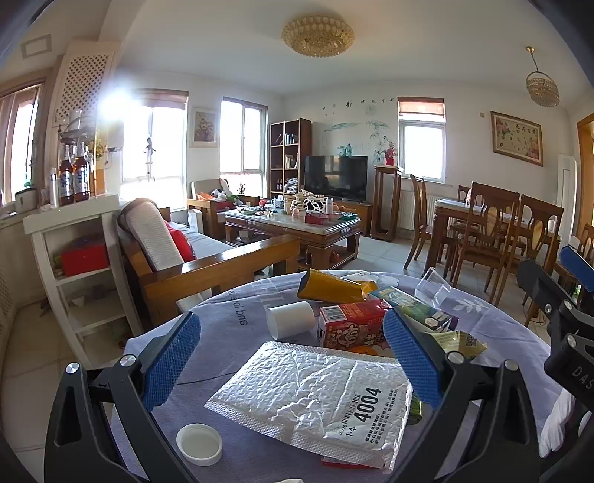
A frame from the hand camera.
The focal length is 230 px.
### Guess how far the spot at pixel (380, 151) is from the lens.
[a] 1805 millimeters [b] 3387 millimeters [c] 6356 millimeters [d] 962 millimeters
[b] 3387 millimeters

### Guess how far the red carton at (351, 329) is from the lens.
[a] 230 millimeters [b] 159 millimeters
[a] 230 millimeters

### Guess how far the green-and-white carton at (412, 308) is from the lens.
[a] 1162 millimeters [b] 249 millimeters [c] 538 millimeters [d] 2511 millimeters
[b] 249 millimeters

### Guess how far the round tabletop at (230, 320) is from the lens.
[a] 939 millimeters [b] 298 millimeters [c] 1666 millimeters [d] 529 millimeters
[b] 298 millimeters

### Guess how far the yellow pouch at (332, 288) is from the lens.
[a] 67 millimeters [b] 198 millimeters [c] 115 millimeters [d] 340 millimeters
[d] 340 millimeters

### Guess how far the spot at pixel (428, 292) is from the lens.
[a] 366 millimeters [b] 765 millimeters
[a] 366 millimeters

